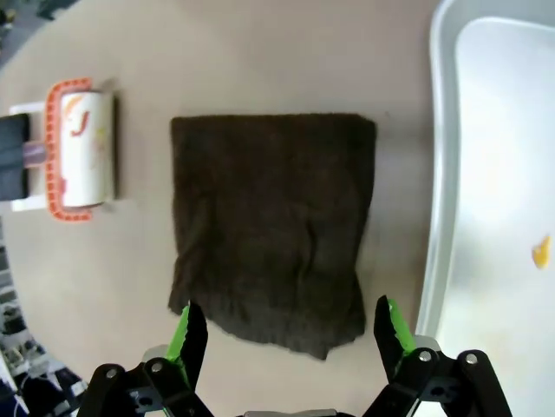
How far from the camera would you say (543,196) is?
0.466 feet

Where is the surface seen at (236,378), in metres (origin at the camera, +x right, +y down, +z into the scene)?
(-0.038, 0.152, 0.266)

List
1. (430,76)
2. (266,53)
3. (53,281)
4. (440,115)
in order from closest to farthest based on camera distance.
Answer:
(440,115) → (430,76) → (266,53) → (53,281)

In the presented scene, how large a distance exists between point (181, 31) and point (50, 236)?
34.8 centimetres

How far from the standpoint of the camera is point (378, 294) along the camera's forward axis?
0.650 ft

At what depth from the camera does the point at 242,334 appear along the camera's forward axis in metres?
0.236

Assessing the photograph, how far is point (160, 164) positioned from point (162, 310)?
142 millimetres

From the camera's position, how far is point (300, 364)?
0.765 ft

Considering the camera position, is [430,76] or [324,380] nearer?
[430,76]

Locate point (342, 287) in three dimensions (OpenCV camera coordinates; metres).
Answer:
(0.041, 0.046, 0.196)

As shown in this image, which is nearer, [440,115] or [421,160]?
[440,115]

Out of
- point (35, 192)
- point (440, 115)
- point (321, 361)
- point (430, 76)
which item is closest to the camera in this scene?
point (440, 115)

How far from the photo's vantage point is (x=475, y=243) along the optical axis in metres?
0.165

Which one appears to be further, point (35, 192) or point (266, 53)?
point (35, 192)

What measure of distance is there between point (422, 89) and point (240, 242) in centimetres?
15.9

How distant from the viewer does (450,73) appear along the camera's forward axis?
14.7 cm

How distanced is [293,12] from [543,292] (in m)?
0.253

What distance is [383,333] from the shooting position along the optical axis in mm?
117

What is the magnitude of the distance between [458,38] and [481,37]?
0.64 inches

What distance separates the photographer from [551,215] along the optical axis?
0.463 feet

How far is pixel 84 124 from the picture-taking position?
0.778 feet

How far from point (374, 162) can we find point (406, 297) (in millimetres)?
90

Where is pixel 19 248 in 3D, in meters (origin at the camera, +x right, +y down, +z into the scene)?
(-0.496, 0.065, 0.464)
